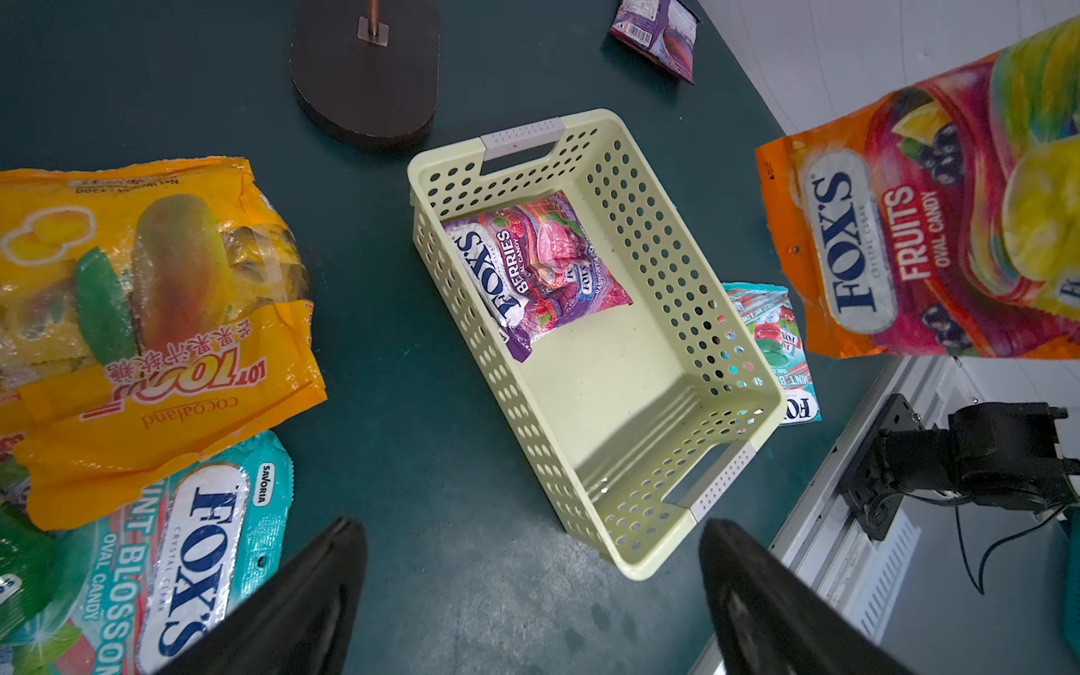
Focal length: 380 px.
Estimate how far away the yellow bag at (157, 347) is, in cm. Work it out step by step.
True size ~ 16.7 cm
Endpoints: (146, 164), (166, 476)
Apparent size = sqrt((166 - 146)**2 + (476 - 164)**2) = 313 px
Distance = focal length * true size / apparent size = 380 * 16.7 / 313 = 20.3 cm
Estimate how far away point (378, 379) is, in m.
0.279
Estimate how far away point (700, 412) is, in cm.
37.4
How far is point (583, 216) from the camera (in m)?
0.387
